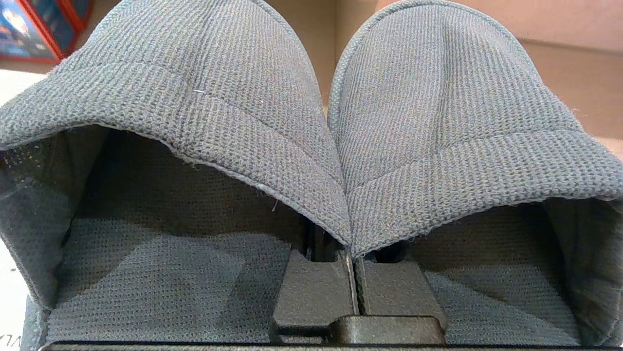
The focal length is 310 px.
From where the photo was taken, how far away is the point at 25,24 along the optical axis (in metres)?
0.651

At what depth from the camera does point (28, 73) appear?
697mm

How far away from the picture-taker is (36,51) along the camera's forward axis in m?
0.708

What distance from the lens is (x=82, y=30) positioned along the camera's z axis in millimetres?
759

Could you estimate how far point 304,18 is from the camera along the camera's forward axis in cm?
87.5

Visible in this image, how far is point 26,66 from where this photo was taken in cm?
70.5

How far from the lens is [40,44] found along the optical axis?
691mm
